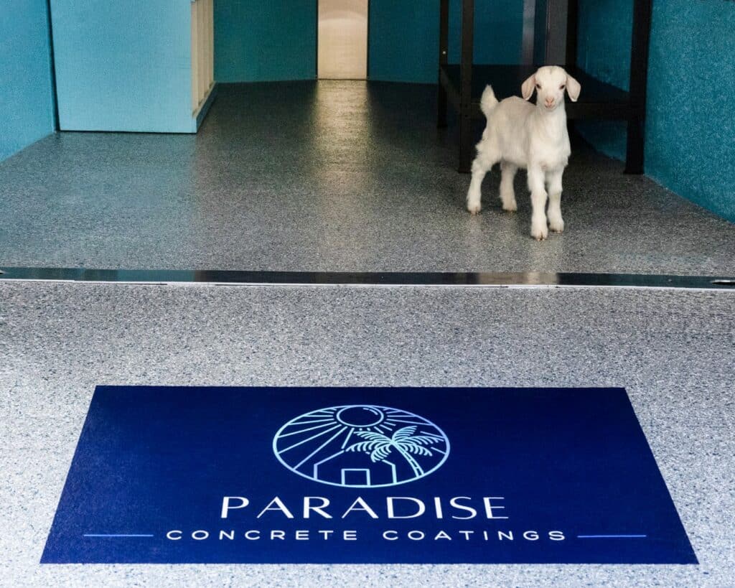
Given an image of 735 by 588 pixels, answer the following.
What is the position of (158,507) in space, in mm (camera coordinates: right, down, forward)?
(-413, 422, 2092)

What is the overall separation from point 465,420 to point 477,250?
5.40 ft

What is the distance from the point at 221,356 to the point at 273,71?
6.44 metres

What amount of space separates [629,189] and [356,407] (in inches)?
119

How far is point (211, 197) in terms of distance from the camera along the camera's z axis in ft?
16.1

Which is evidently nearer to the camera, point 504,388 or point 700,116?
point 504,388

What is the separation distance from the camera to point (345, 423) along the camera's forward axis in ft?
8.16

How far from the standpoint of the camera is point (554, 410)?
2.59 meters

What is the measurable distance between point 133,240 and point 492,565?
263 cm

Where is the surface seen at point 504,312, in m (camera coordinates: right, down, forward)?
(0.44, 0.06, 3.35)

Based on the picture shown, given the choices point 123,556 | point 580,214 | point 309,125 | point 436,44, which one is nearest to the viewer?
point 123,556

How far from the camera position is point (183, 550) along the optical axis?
195cm

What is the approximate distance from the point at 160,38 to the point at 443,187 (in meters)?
2.22

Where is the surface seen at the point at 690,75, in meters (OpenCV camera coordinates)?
(1.52, -1.03, 4.97)

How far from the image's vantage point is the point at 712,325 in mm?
3262

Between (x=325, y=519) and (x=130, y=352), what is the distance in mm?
1130

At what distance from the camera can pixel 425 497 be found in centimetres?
213

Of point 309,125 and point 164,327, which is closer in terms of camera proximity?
point 164,327

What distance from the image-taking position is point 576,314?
3342 mm

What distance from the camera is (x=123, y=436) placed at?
2.42m

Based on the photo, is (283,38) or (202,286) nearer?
(202,286)

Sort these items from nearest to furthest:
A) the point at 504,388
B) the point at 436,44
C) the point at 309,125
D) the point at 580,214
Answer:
the point at 504,388 → the point at 580,214 → the point at 309,125 → the point at 436,44

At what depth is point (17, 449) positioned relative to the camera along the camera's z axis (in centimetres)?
237
